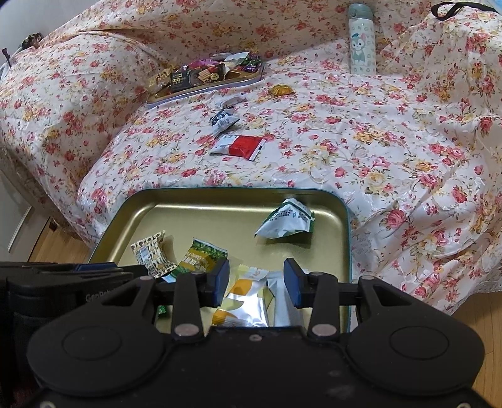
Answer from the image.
**Question:** If the image's left-right axis were reversed, which side of the cartoon cat would the gold-wrapped candy at (281, 89) be on: right or left?
**Answer:** right

**Question:** To push the gold-wrapped candy at (281, 89) toward the cartoon cat, should I put my hand on the left or right side of the gold-wrapped candy at (281, 89), as seen from the camera?
**Answer:** left

**Question:** Would the camera flash's light be weaker by the time it reached the small white packet at (291, 218) than at the cartoon cat?
**Answer:** no

**Question:** If the camera moved only as far as the cartoon cat is away, would it still fall short of the small white packet at (291, 218)?
**Answer:** no

